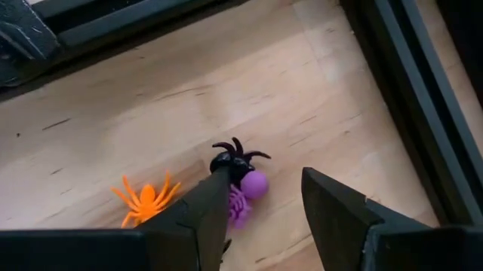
To make the orange spider located at 146,197 bump the black spider located at 235,158 by a sideways shove, should the shove go leftward or rightward, as the camera sees it? Answer: Rightward
If a marble started at the orange spider located at 146,197 and rolled straight toward the left edge of the photo, would it cross the photo's centre line? Answer: No
